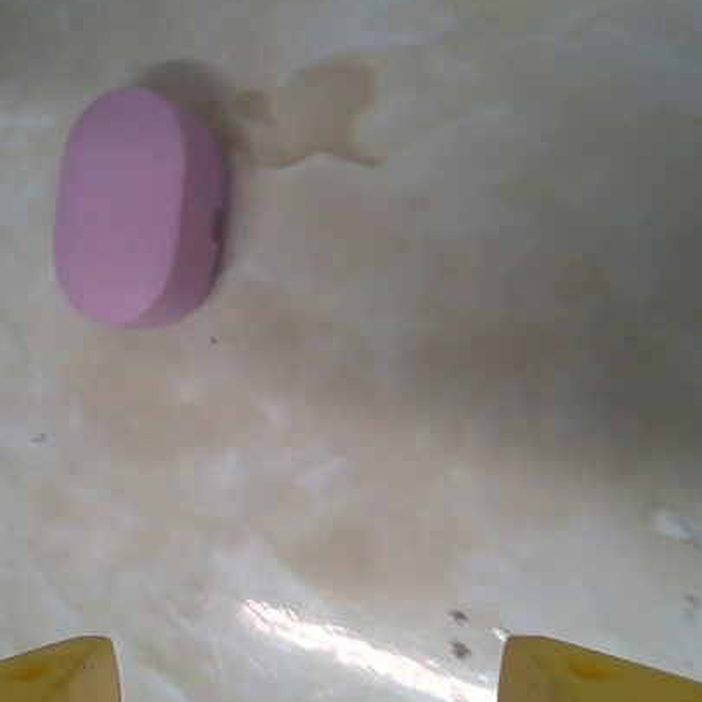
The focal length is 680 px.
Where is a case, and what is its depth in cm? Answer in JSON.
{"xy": [139, 203], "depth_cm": 16.7}
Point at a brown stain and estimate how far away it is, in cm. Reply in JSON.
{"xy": [314, 111], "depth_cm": 17.2}
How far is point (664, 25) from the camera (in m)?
0.14
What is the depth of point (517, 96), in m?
0.15
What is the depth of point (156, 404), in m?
0.20
